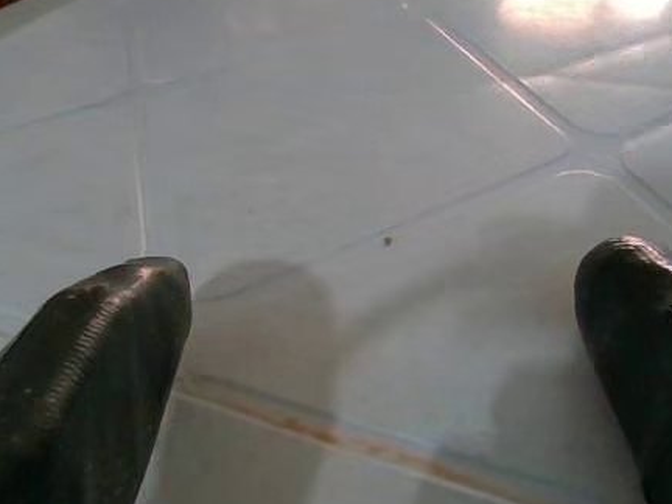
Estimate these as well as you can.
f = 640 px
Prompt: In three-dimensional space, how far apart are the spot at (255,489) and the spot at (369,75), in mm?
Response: Just about 124 mm.

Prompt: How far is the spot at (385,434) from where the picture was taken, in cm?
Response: Its depth is about 9.9 cm.

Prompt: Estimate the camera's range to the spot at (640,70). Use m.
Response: 0.166 m or so.

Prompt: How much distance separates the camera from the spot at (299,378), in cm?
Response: Looks like 10.7 cm.

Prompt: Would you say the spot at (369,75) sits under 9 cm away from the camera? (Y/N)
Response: N.

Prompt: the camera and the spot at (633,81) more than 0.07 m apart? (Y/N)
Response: Y.

